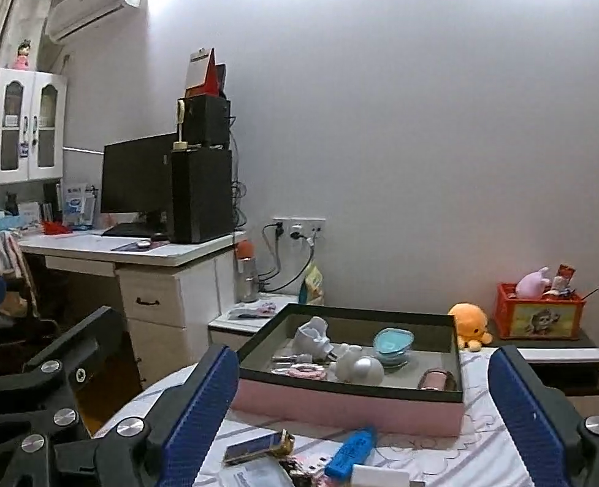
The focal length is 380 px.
Along the viewing direction, how far away is pixel (127, 238), in cm? Reply in plain English.
Answer: The depth is 157.6 cm.
Pick the nearer of pixel (96, 324) and pixel (61, 437). Reply in plain English.
Answer: I'd say pixel (61, 437).
Which has the larger distance to the camera, pixel (42, 159) or pixel (401, 119)? Reply in plain English.
Answer: Looks like pixel (42, 159).
what depth is pixel (237, 476) at
[cm] Reply in plain English.
Answer: 27.3 cm.
Distance, pixel (61, 437) to pixel (237, 476), in cm? Reply in plain English.
Answer: 24.2 cm
What's the depth to pixel (557, 367), in cm? Reply in plain English.
Answer: The depth is 99.7 cm.
